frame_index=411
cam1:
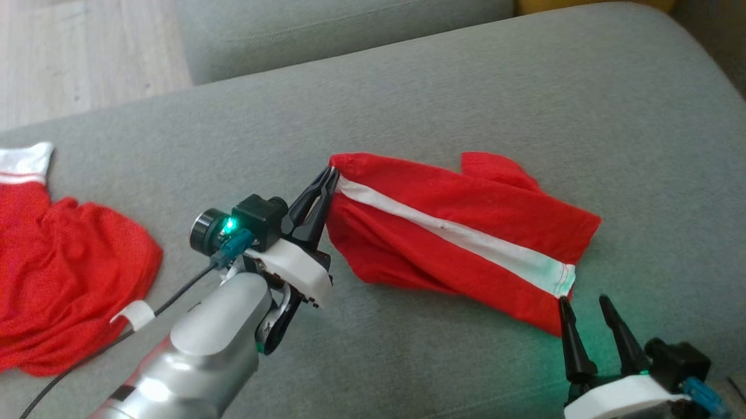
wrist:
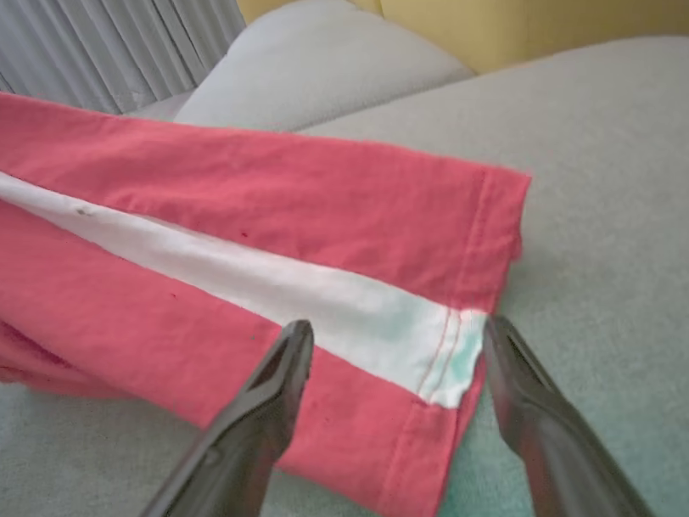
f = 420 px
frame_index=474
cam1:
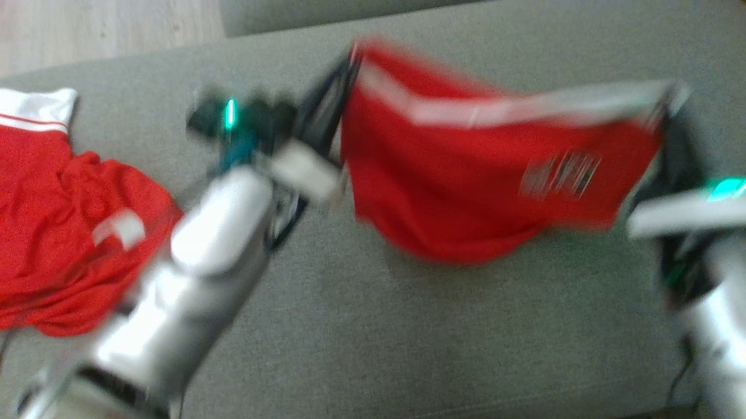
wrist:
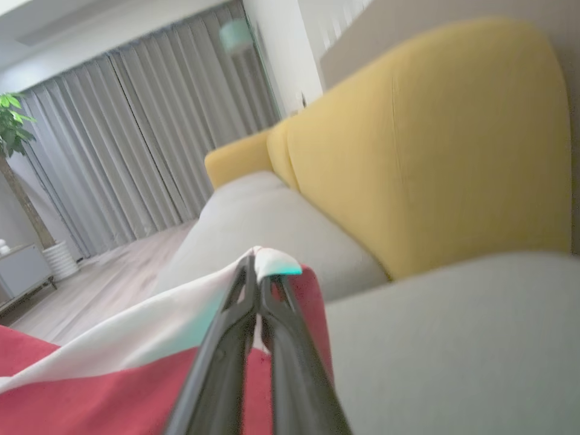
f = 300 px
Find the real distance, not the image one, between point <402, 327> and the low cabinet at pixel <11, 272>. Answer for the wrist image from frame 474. They're about 3042 mm apart.
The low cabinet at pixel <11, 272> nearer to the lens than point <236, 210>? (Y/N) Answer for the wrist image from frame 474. N.
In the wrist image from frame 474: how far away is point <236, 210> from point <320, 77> About 962 mm apart.
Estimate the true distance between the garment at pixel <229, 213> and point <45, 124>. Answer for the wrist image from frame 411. Looks like 112 mm.
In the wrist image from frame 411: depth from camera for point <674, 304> About 155 mm from the camera.
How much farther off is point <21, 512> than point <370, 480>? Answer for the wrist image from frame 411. It's 45 mm deeper.
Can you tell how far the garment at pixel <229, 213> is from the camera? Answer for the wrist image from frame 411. It's roughly 195 mm from the lens.
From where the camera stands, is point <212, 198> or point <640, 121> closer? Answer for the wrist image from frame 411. That would be point <212, 198>.
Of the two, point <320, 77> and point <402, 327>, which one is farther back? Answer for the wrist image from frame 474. Point <320, 77> sits farther back.
